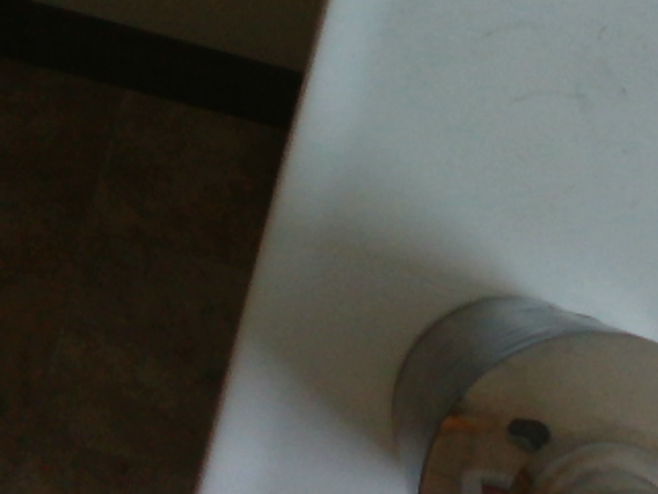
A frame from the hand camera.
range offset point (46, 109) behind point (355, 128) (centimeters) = 90.4
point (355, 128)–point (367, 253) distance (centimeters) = 4.0
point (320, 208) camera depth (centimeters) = 39.2
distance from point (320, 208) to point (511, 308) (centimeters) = 7.5
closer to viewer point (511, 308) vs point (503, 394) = point (503, 394)
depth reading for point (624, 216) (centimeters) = 39.2
